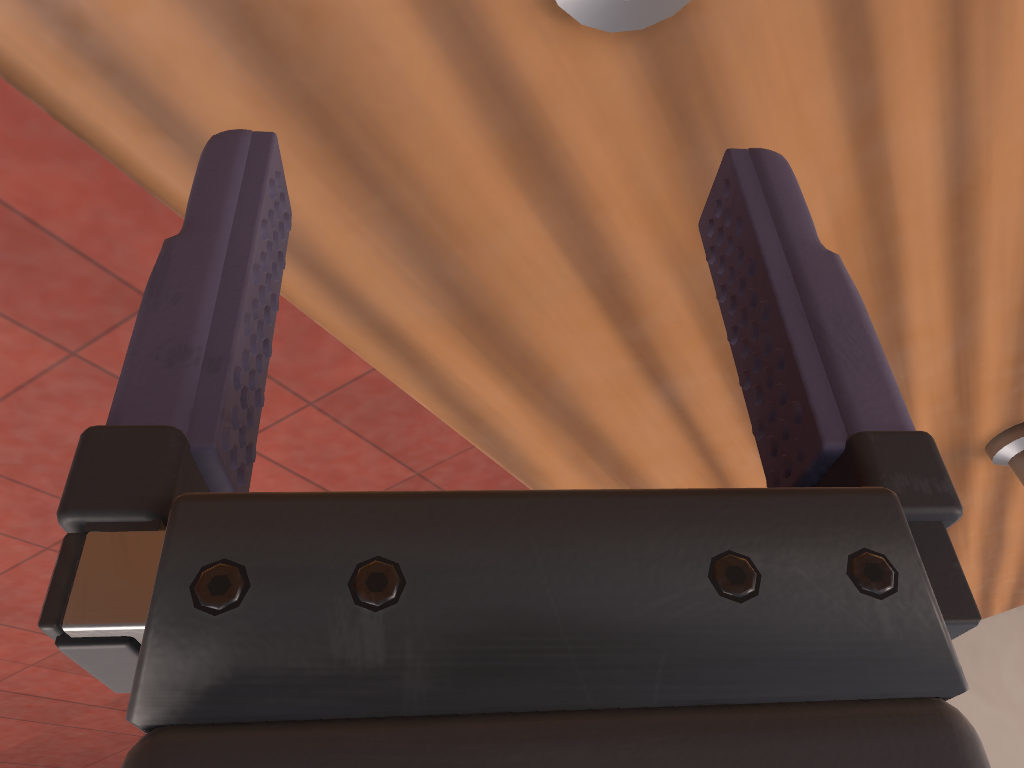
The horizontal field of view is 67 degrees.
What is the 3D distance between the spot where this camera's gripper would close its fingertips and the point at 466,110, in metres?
0.155

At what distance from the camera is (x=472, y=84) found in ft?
0.857

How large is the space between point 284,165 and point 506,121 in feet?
0.259

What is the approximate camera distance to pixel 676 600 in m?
0.068

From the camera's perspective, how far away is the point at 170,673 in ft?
0.200

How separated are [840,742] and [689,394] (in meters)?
0.385

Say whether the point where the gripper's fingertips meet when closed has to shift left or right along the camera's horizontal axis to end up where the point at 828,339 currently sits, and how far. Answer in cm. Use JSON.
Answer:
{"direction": "right", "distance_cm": 4.2}

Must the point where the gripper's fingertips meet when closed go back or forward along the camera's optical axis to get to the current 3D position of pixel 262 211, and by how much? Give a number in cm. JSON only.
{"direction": "back", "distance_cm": 1.9}

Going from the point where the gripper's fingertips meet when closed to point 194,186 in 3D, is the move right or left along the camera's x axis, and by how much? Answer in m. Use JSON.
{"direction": "left", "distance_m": 0.043}

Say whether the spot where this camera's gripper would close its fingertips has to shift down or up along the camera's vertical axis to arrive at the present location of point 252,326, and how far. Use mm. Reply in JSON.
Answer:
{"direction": "down", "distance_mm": 26}

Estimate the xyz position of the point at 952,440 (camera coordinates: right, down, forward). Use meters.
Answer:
(0.316, 0.041, 0.559)

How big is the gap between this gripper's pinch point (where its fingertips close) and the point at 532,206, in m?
0.186

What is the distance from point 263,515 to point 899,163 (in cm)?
33.9

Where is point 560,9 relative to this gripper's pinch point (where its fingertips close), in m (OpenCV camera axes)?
(0.017, -0.086, 0.121)

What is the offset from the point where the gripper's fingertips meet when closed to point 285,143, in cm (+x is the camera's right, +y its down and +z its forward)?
(-7.5, -4.8, 13.7)

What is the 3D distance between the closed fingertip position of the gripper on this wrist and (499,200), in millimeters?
180

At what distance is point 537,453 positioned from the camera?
0.454 meters

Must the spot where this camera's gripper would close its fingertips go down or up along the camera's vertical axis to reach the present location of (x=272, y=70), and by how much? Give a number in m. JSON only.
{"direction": "up", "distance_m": 0.065}

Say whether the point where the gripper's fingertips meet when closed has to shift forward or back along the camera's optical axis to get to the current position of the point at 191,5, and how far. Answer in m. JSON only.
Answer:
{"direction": "forward", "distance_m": 0.097}

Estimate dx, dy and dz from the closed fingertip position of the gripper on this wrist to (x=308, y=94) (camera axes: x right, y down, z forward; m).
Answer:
(-0.064, -0.061, 0.125)
